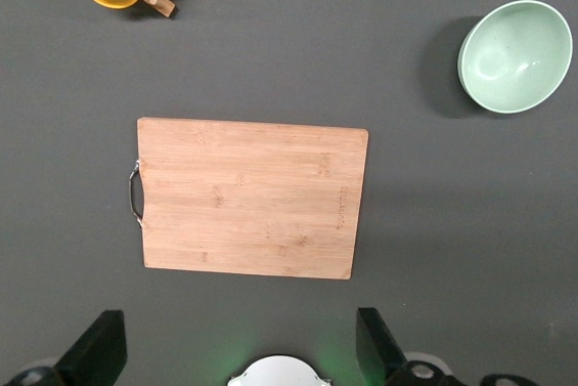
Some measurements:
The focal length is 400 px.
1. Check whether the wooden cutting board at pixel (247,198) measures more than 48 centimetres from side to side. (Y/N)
N
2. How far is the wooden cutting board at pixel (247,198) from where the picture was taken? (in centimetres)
around 59.5 centimetres
